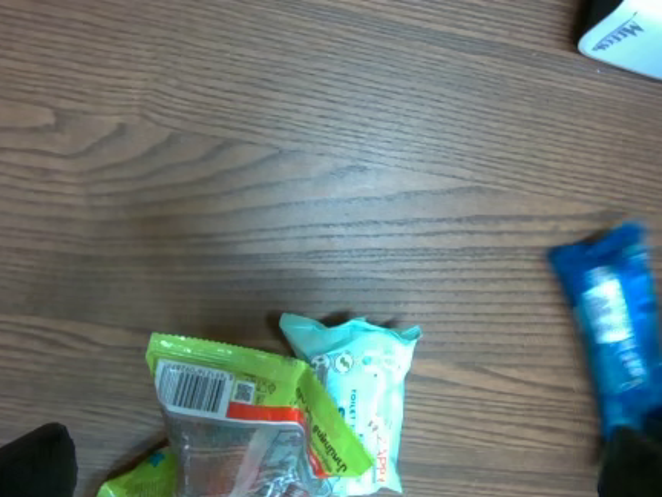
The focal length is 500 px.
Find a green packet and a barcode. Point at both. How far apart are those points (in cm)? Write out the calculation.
Green packet: pixel (261, 437), depth: about 26.1 cm
Barcode: pixel (193, 388), depth: about 24.4 cm
Difference across the image: about 4.3 cm
Depth difference = 26.1 - 24.4 = 1.7 cm
Distance = sqrt(difference across the image^2 + depth difference^2) = sqrt(4.3^2 + 1.7^2) = 4.6 cm
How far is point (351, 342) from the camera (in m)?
0.29
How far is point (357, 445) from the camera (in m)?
0.24
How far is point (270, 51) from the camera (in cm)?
30.1
